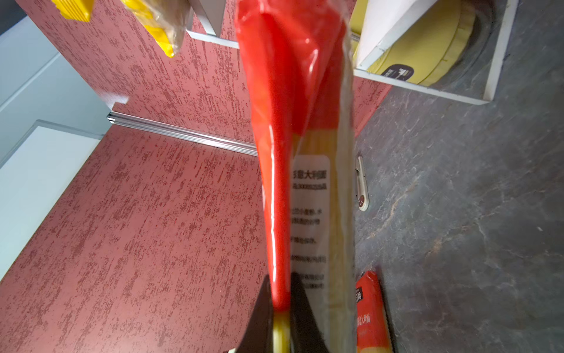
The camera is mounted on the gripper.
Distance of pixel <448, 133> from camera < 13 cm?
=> no
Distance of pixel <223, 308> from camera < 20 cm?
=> no
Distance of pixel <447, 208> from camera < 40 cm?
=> yes
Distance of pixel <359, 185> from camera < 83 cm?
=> yes
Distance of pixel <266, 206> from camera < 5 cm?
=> no
